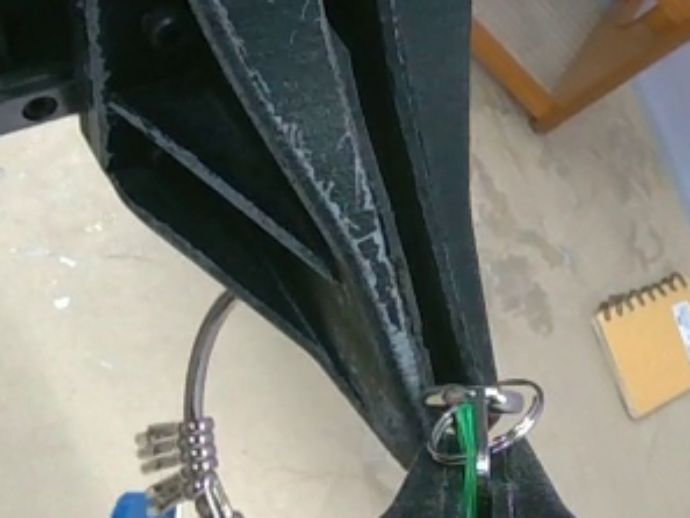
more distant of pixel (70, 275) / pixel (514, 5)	Pixel (514, 5).
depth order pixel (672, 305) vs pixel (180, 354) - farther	Pixel (672, 305).
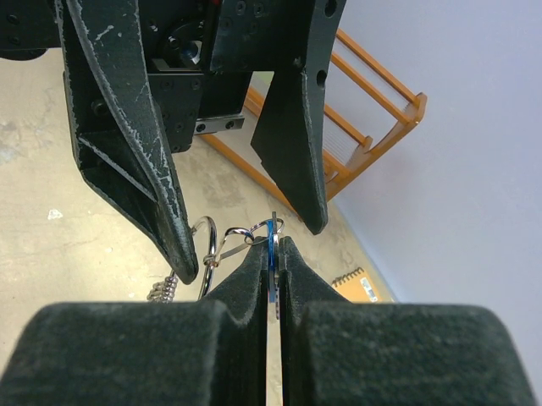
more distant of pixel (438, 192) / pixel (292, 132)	Pixel (438, 192).
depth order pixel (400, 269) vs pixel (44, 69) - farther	Pixel (400, 269).
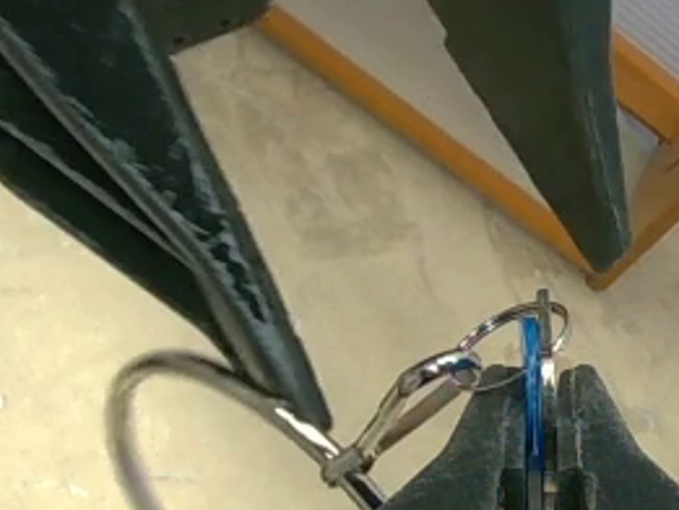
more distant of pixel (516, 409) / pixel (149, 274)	Pixel (149, 274).
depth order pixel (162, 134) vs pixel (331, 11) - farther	Pixel (331, 11).
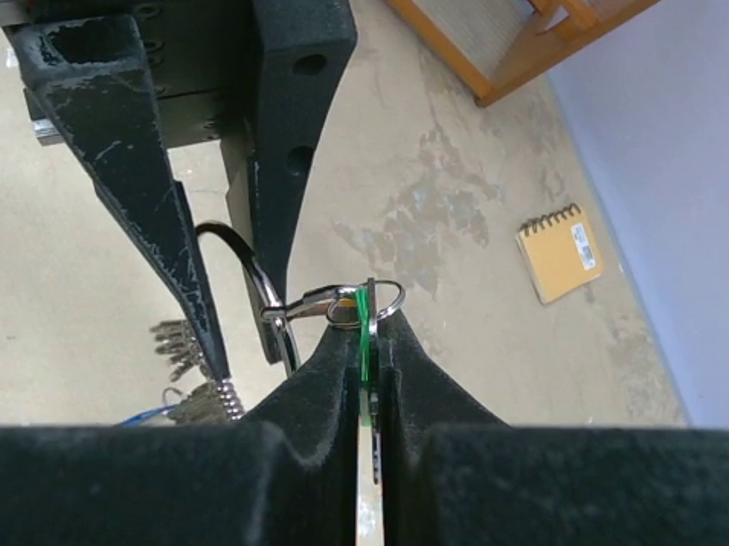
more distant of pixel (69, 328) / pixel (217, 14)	Pixel (69, 328).
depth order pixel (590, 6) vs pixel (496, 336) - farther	Pixel (496, 336).
